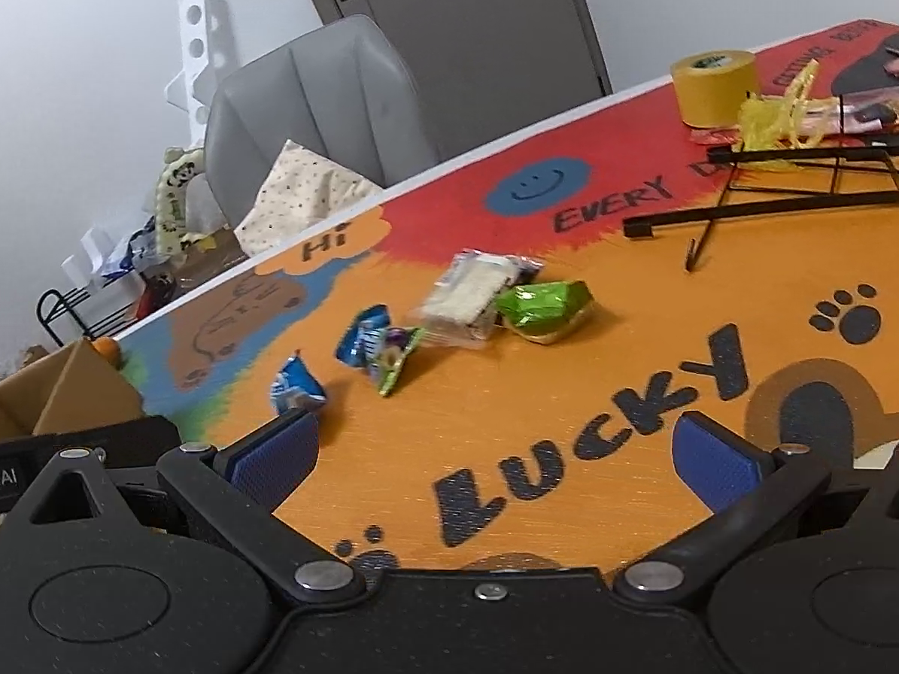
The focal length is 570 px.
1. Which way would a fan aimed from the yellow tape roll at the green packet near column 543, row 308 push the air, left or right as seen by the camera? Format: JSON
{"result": "left"}
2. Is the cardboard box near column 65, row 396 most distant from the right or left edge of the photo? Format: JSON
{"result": "right"}
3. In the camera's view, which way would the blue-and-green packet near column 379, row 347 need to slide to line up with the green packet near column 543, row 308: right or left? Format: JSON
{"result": "right"}
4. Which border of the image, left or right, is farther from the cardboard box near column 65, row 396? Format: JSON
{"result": "right"}
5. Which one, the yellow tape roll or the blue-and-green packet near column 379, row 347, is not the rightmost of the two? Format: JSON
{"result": "the blue-and-green packet"}
